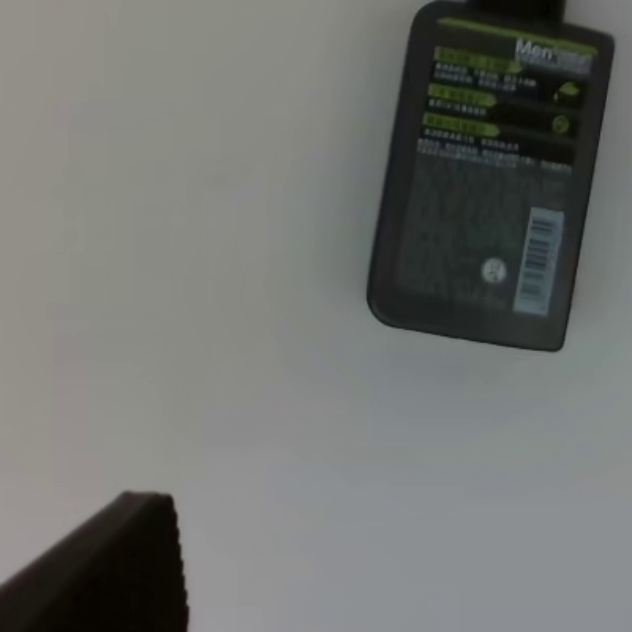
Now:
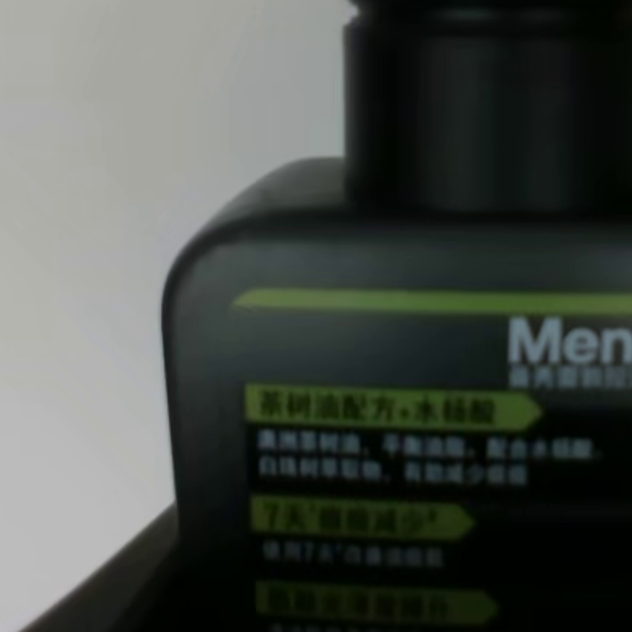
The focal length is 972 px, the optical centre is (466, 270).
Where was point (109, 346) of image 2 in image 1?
[222, 18]
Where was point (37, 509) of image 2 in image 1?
[153, 156]
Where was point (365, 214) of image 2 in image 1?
moved
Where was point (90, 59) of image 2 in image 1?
out of view
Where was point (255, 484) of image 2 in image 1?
moved
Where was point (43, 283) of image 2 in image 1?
out of view
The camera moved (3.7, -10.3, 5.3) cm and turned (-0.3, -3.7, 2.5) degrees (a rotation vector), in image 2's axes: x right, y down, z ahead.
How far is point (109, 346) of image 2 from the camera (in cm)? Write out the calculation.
In image 1: (222, 18)
Lens distortion: small
Without the rotation = (222, 18) rotated by (0.3, 3.7, -2.5) degrees = (277, 26)
Parallax in y = 26 − 346 = -320 px
Pixels from centre = 26 − 270 = -244 px
Depth = (focal length × move down − pixels from centre × move ahead) ÷ parallax = (972 × (-10.3) − (-244) × 5.3) ÷ (-320) = (-10011.6 − (-1293.2)) ÷ (-320) = -8718.4 ÷ (-320) = 27.2 cm
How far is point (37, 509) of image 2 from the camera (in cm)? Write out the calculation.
In image 1: (153, 156)
Lens distortion: small
Without the rotation = (153, 156) rotated by (0.3, 3.7, -2.5) degrees = (216, 165)
Parallax in y = 165 − 509 = -344 px
Pixels from centre = 165 − 270 = -105 px
Depth = (focal length × move down − pixels from centre × move ahead) ÷ parallax = (972 × (-10.3) − (-105) × 5.3) ÷ (-344) = (-10011.6 − (-556.5)) ÷ (-344) = -9455.1 ÷ (-344) = 27.5 cm
